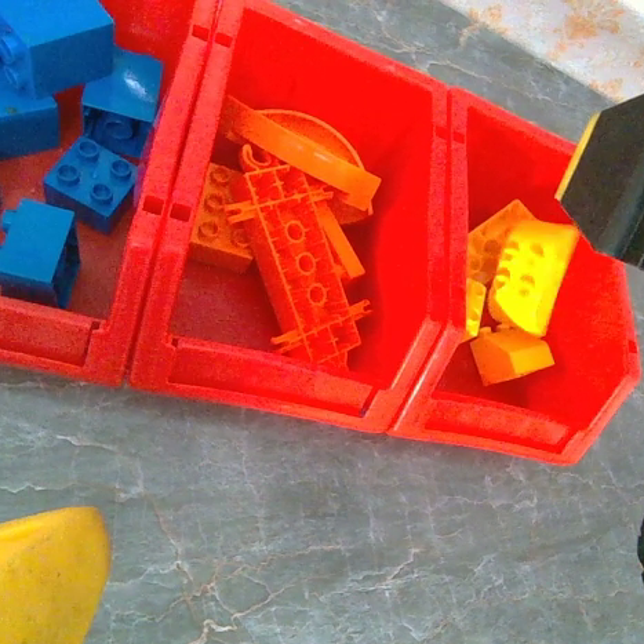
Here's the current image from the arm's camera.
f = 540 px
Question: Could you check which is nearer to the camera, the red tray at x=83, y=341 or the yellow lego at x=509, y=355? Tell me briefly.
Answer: The red tray is the nearer one.

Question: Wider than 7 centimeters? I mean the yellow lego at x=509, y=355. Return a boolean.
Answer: false

